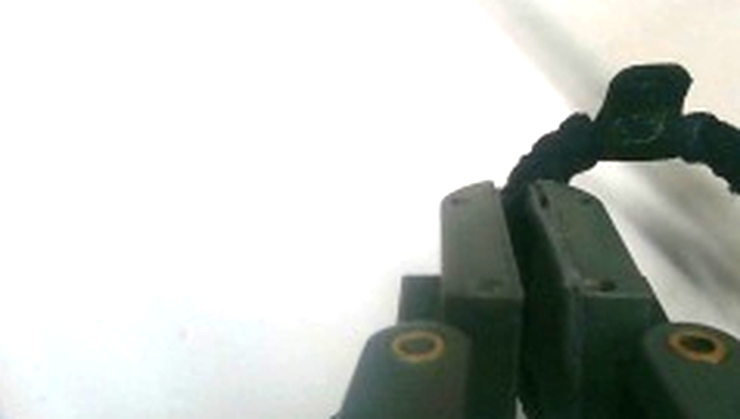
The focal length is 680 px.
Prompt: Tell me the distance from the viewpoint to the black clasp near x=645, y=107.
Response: 9.1 cm

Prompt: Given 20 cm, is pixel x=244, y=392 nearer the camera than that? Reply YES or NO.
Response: YES

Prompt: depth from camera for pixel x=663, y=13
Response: 15.4 cm

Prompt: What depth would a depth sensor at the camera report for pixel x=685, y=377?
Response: 6.1 cm

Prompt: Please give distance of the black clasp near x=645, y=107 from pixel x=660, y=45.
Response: 7.1 cm

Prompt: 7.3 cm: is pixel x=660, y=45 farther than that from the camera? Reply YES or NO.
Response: YES

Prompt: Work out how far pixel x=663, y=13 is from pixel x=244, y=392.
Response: 13.0 cm

